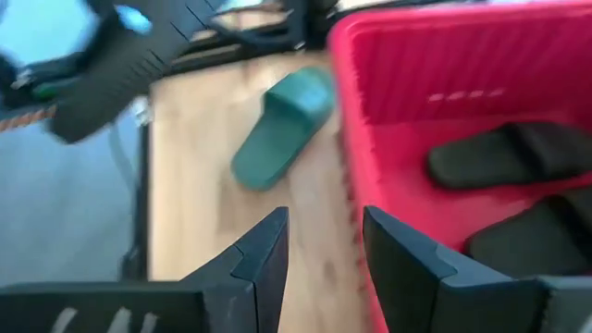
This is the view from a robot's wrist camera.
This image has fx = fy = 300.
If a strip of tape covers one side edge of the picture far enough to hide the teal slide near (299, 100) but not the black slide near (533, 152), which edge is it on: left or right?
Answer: Left
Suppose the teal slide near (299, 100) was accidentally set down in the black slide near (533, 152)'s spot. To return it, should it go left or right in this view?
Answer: Left
